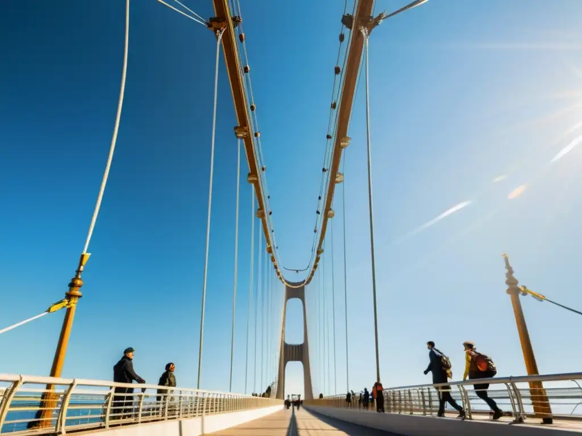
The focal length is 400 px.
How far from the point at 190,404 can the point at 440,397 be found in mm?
4537

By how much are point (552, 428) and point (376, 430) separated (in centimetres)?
513

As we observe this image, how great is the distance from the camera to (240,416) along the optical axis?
1118cm

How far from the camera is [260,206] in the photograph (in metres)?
25.0

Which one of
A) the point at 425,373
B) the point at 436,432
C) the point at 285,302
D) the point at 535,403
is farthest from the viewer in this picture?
the point at 285,302

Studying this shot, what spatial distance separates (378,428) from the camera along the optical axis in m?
7.68

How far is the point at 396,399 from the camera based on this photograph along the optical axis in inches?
293

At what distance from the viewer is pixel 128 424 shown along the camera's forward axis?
17.3ft

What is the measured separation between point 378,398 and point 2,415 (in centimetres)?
672

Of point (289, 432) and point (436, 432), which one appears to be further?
point (289, 432)

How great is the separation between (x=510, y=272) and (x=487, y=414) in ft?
9.80

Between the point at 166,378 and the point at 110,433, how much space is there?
3.34 metres

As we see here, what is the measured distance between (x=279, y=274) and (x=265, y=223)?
55.6 ft

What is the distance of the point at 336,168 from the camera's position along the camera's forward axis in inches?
792

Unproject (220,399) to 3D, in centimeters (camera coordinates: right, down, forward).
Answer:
(-192, 496, 1091)

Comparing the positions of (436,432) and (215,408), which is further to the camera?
(215,408)

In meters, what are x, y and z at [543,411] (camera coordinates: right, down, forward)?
(3.16, 2.43, 5.00)

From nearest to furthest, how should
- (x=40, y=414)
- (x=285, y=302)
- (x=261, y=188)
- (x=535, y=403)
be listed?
(x=40, y=414), (x=535, y=403), (x=261, y=188), (x=285, y=302)

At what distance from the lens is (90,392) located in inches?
142

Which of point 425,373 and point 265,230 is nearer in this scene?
point 425,373

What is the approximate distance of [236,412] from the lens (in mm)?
10578

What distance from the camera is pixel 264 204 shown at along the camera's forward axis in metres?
24.7

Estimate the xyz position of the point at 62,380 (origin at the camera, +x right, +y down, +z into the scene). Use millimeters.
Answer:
(-1768, 1259, 3086)
